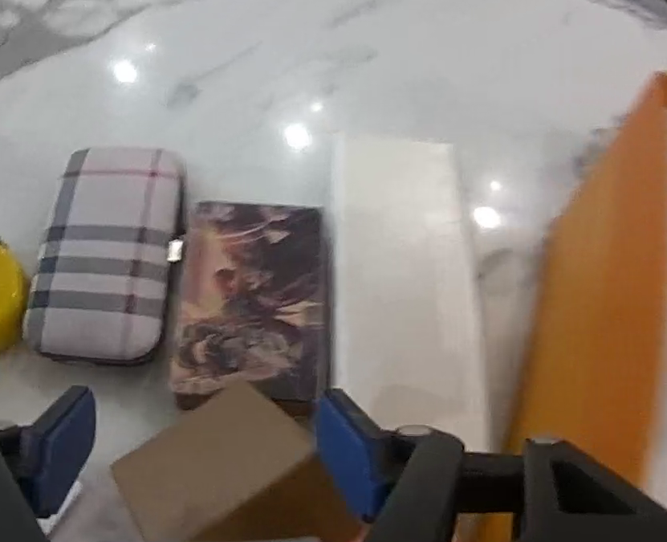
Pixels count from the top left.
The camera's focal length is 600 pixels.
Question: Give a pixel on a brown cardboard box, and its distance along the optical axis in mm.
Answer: (226, 473), 167 millimetres

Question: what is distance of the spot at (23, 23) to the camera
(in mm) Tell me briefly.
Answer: About 330 millimetres from the camera.

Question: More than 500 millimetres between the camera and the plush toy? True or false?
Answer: I can't spot any plush toy.

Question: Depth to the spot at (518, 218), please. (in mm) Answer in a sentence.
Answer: It's 298 millimetres away.

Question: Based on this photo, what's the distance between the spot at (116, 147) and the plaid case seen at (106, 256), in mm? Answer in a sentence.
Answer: I get 61 millimetres.

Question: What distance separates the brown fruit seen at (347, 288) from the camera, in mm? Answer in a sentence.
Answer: No brown fruit in view, so I can't say.

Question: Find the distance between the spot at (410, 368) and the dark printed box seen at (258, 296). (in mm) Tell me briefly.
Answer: Around 66 millimetres, point to point.

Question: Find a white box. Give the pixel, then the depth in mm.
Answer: (403, 264), 243 millimetres

